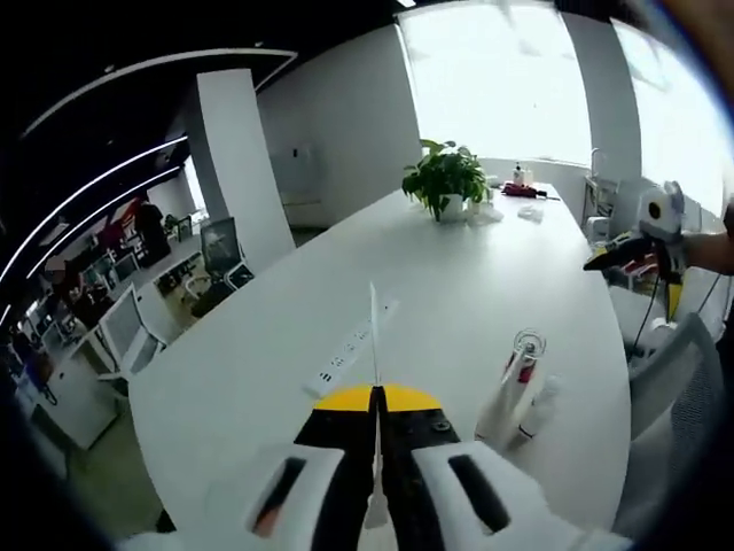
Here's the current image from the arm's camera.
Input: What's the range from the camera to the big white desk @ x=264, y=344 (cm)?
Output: Estimated at 54.6 centimetres.
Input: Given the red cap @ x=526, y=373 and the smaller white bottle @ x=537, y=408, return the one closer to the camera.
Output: The smaller white bottle is nearer.
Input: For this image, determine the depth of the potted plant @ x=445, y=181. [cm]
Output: Maybe 87.1 centimetres.
